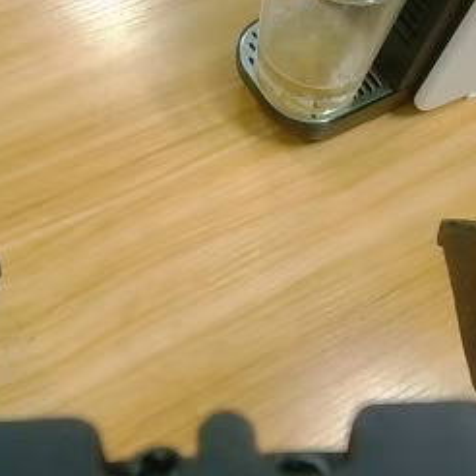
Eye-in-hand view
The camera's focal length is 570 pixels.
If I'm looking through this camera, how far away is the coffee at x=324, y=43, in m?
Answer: 0.283
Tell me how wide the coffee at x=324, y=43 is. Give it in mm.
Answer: 55
